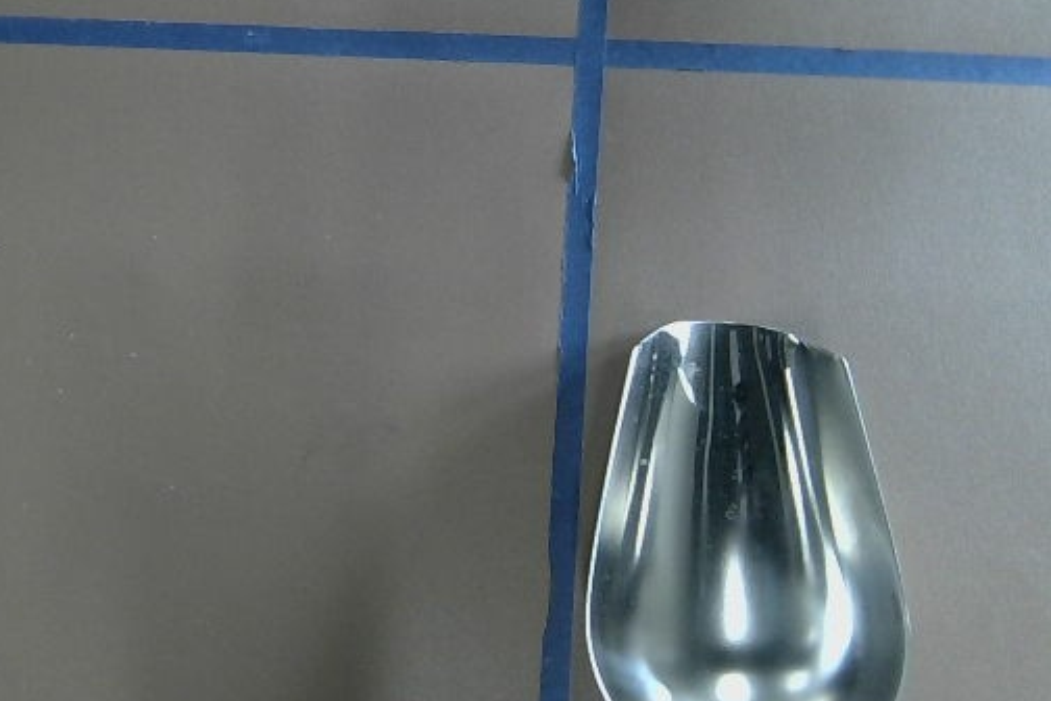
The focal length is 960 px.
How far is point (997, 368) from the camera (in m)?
0.33
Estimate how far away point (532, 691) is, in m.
0.34
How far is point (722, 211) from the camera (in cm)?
34.1
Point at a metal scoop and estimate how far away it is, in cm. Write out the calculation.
Pixel: (745, 564)
Endpoints: (587, 587), (901, 587)
Span in the image = 901 - 587 = 314 px
Actual span ≈ 10.2 cm
Depth = focal length * actual span / span in the image = 960 * 10.2 / 314 = 31.2 cm
